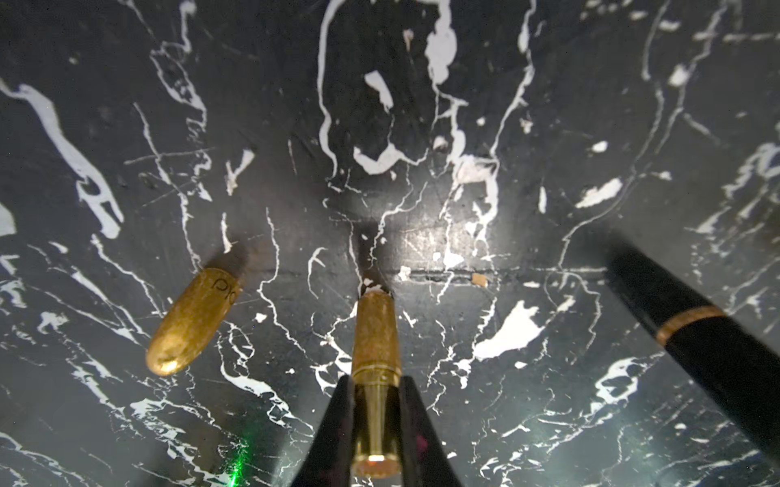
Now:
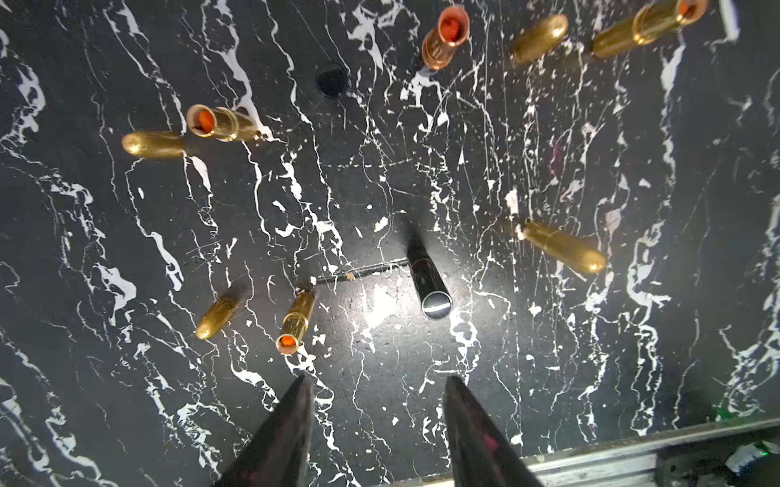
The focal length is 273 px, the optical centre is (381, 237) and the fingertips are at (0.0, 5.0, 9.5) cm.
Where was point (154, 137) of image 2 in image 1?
out of view
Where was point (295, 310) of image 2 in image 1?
[381, 358]
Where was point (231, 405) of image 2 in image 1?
[218, 409]
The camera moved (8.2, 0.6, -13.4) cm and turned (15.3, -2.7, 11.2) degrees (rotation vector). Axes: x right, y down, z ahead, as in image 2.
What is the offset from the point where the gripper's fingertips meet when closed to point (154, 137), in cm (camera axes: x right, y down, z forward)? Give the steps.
In image 1: out of view, so can't triangulate
Estimated depth ≈ 18.6 cm
Right of the camera ≈ -15.5 cm
Down from the camera ≈ -6.4 cm
Offset = (right, down, depth) - fingertips = (-15.5, -6.4, 18.6) - (0.0, 5.0, 9.5) = (-15.5, -11.4, 9.1) cm
Is that point where the fingertips would close? no
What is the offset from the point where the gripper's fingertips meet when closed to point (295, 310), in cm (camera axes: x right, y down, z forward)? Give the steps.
In image 1: (381, 358)
Lens distortion: small
Without the rotation = (381, 358) rotated by (-15.3, 2.7, -11.2) degrees = (431, 456)
Shift in y = 456 - 310 = 146 px
Pixels from centre = 456 - 237 = 219 px
Depth = (focal length · move down - pixels from centre · move ahead) / shift = (273 · 0.6 - 219 · (-13.4)) / 146 = (163.8 - (-2934.6)) / 146 = 3098.4 / 146 = 21.2 cm
Right of the camera ≈ -6.6 cm
Down from the camera ≈ 5.3 cm
Offset = (right, down, depth) - fingertips = (-6.6, 5.3, 21.2) - (0.0, 5.0, 9.5) = (-6.6, 0.3, 11.7) cm
Is that point where the fingertips would close? no
